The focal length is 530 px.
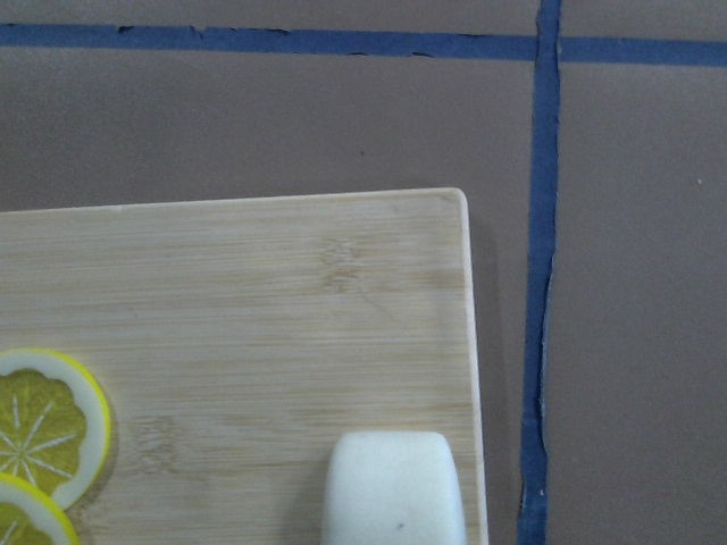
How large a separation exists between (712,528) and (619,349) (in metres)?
0.066

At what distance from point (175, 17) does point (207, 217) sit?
0.086 meters

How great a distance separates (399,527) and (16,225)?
16.5 cm

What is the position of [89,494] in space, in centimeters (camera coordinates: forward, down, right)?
(17.4, 7.2, -9.1)

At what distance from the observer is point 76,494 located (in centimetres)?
17.2

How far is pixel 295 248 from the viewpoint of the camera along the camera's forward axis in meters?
0.180

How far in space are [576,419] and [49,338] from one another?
0.602 ft

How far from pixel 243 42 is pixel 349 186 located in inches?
2.79

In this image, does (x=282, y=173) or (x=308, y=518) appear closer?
(x=308, y=518)

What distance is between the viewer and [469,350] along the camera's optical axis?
17.4 centimetres

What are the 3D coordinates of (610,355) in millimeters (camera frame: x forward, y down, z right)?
(183, 28, 86)

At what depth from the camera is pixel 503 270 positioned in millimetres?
188

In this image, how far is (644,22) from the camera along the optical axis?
0.195 meters

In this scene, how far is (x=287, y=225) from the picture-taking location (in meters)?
0.181

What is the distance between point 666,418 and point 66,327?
208 mm

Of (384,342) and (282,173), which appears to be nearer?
(384,342)

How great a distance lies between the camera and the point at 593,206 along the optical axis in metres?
0.189

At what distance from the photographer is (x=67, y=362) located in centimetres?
17.8

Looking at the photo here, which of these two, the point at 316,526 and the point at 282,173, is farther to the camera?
the point at 282,173

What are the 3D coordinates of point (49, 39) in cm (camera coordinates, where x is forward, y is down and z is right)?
(20.9, -9.4, -12.5)

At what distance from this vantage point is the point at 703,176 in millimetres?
188
